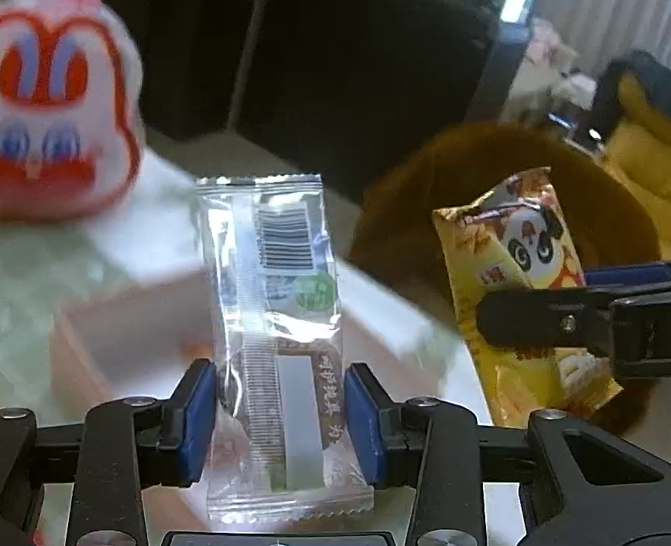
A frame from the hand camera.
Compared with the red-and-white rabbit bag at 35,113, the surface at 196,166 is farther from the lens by one hundred eighty-five centimetres.
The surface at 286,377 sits fifteen centimetres from the camera.
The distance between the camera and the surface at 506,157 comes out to eighty centimetres.
